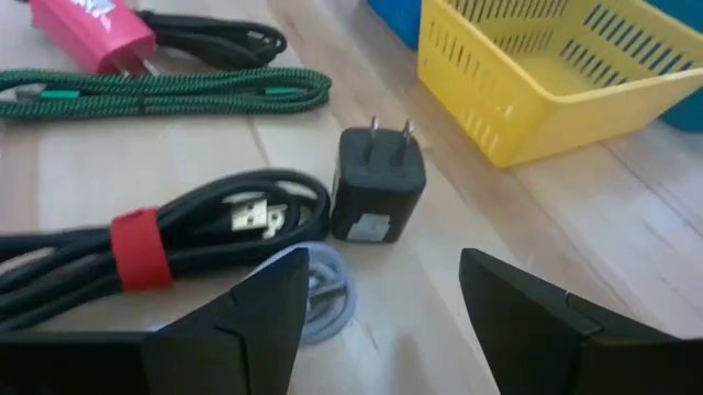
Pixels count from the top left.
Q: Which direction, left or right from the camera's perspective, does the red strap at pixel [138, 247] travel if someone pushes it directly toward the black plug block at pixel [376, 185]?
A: Right
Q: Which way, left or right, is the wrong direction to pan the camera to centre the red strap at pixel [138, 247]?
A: Right
